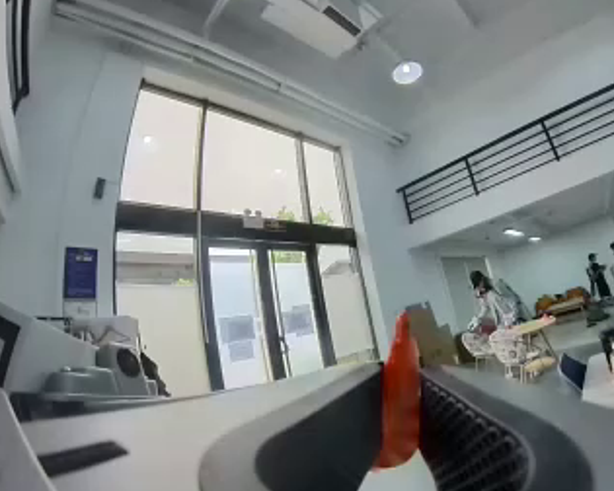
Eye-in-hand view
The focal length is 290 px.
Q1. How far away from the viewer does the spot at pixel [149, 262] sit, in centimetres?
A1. The depth is 338.0 centimetres.

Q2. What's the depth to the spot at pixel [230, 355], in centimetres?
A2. Maybe 351.8 centimetres.

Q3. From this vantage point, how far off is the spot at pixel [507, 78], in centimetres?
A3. The spot at pixel [507, 78] sits about 395.1 centimetres away.

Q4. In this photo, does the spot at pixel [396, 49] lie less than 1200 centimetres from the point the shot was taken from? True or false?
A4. true

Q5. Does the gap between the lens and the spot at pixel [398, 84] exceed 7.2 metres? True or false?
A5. false

